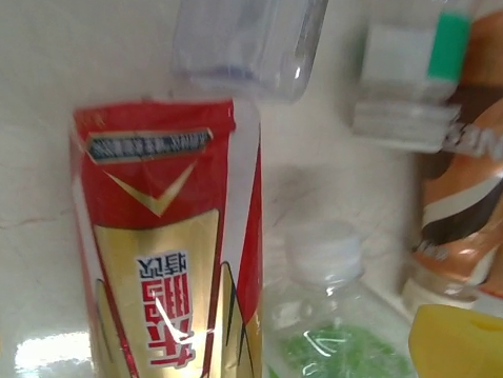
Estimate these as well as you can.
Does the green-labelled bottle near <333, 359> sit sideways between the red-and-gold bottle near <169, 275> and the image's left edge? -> no
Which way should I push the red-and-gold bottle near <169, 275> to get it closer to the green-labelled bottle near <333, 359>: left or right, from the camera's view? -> right
